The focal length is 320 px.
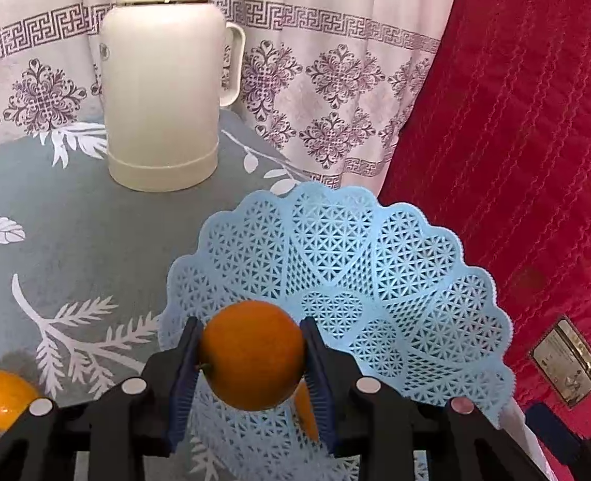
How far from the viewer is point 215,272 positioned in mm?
195

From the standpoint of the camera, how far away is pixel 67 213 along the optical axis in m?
0.24

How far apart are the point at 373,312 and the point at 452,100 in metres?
0.88

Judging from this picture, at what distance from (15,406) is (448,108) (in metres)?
1.09

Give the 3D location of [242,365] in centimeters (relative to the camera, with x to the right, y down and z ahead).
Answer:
(-1.6, 3.9, 9.3)

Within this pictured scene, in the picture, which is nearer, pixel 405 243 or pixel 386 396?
pixel 386 396

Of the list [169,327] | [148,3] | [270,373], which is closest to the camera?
[270,373]

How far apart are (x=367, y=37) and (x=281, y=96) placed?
0.24m

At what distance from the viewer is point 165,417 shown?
0.06 meters

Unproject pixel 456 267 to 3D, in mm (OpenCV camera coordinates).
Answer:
(122, 19, 219)

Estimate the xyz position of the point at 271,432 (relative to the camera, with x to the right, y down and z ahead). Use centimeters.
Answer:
(-1.0, 10.2, 14.7)

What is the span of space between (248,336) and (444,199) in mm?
960

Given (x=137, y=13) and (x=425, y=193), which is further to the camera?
(x=425, y=193)

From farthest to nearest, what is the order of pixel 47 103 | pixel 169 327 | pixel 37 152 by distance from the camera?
1. pixel 47 103
2. pixel 37 152
3. pixel 169 327

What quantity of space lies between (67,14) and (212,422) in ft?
1.65

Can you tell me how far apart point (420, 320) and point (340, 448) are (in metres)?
0.18

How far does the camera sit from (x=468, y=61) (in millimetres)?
752

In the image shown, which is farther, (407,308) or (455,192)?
(455,192)

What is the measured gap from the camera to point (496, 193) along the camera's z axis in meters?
0.78

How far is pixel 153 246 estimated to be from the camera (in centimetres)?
23.9

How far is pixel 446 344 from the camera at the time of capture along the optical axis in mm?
202

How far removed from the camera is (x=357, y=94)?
0.68 metres

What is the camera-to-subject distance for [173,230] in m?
0.26
